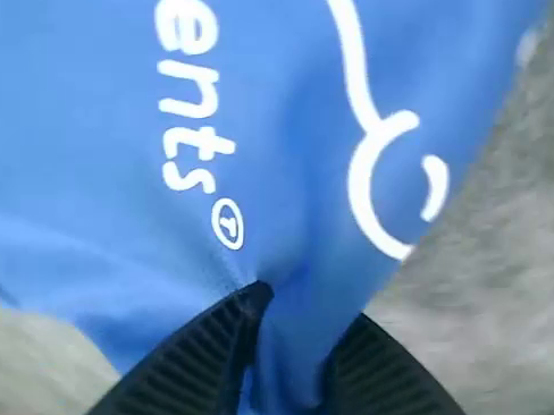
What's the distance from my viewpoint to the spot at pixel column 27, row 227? I'd say 184 millimeters.
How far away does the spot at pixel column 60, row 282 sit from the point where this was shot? The camera is 191 millimeters from the spot at pixel column 60, row 282.
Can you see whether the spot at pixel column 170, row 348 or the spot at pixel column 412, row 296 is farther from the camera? The spot at pixel column 412, row 296, it's more distant.
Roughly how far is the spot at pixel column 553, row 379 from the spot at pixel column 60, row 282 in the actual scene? ~185 millimeters
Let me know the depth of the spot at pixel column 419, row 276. Approximately 171 millimeters.
